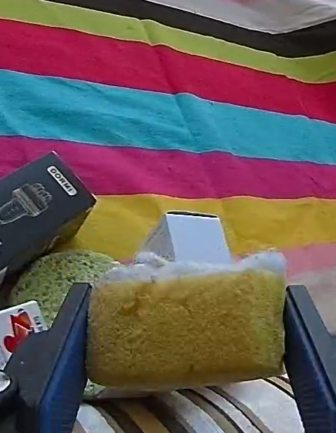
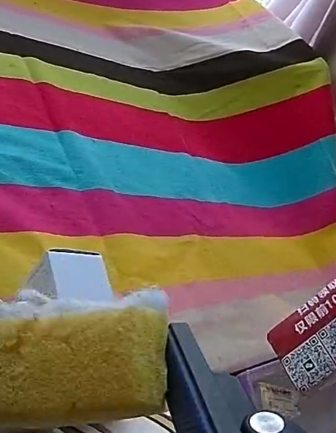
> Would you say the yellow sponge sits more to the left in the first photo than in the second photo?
no
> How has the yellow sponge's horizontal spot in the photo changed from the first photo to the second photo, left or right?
left
